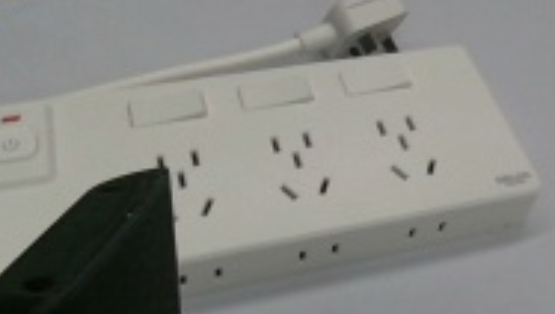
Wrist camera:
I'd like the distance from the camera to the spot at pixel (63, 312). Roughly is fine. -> 72 mm
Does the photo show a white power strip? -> Yep
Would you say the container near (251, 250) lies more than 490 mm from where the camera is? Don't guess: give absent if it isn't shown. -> absent
